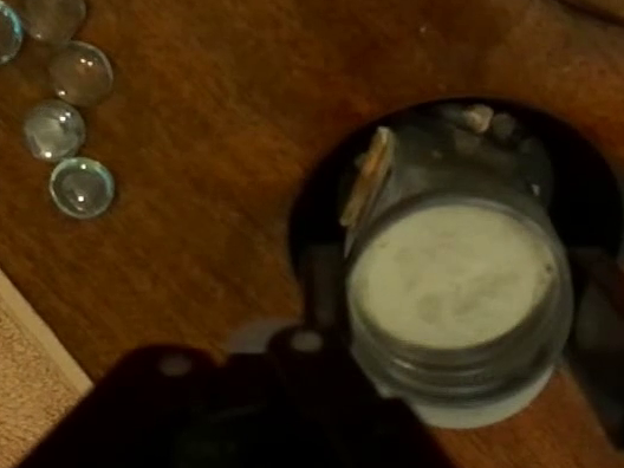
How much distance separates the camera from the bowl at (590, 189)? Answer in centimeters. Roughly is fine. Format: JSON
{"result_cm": 25}
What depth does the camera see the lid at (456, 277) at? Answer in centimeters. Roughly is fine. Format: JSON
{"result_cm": 17}
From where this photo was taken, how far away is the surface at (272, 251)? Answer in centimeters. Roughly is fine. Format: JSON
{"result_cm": 29}
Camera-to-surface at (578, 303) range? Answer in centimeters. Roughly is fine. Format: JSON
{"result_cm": 16}
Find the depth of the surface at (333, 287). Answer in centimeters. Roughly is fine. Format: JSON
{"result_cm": 15}
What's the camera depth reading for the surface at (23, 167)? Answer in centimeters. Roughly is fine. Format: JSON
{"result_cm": 28}
